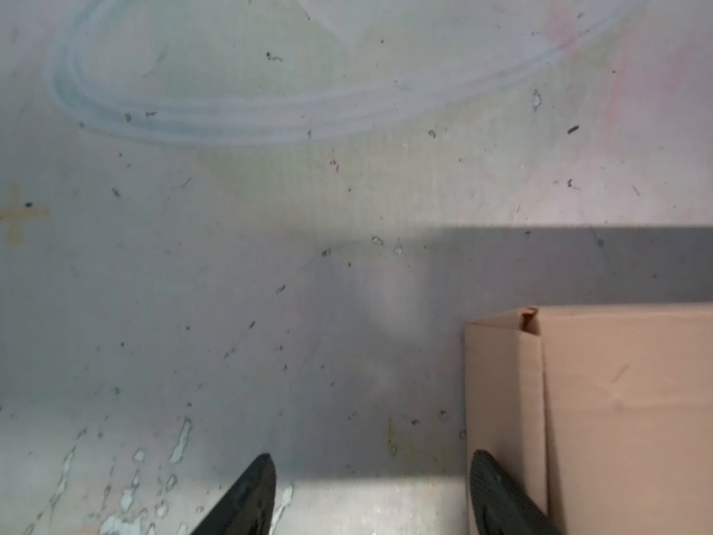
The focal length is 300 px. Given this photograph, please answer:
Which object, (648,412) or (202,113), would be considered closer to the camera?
(648,412)

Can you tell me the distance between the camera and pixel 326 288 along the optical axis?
124 millimetres

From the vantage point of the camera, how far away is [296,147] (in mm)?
132

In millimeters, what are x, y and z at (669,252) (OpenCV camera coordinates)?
(135, -6, 123)

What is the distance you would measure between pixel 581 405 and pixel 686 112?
5.68 inches

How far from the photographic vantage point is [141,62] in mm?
138

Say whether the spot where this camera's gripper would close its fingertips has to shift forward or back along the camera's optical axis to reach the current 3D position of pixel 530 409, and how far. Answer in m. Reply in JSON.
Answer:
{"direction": "back", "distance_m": 0.018}

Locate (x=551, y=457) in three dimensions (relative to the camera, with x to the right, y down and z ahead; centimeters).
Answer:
(4.8, 4.4, 6.9)

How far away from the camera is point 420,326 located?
0.12m

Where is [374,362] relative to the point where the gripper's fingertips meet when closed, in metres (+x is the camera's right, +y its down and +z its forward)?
(0.003, -0.022, 0.030)

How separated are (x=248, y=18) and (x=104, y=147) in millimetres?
78

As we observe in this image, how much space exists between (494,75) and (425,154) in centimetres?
4.6

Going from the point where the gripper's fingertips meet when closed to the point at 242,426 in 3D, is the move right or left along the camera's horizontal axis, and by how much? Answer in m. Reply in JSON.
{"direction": "left", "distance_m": 0.049}

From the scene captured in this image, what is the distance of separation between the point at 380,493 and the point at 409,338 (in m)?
0.06

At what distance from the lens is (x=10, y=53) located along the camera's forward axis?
13.9 cm

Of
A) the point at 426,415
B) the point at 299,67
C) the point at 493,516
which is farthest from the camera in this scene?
the point at 299,67

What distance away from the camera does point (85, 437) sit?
0.12 meters

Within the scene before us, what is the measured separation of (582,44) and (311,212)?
0.456 feet

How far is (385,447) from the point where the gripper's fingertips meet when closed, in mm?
28

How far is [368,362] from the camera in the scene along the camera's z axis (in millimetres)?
119

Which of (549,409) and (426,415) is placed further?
(426,415)

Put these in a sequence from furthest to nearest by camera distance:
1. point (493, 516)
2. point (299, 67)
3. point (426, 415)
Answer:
point (299, 67), point (426, 415), point (493, 516)

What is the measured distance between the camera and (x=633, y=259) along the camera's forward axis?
12.3 centimetres

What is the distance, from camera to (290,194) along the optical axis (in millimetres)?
129

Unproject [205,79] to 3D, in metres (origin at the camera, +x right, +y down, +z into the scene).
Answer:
(-0.063, -0.073, 0.136)

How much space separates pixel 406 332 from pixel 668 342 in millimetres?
79

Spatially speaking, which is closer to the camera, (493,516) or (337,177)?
(493,516)
